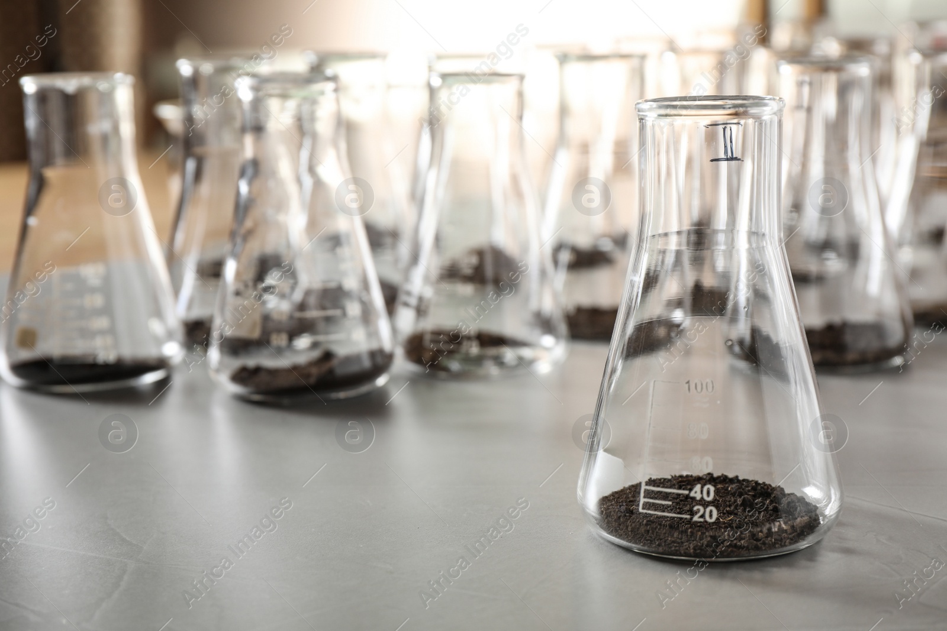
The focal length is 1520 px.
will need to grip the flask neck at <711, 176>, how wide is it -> 1.4 in
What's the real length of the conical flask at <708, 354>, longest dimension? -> 4.6 in
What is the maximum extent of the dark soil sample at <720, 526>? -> 2.2 in
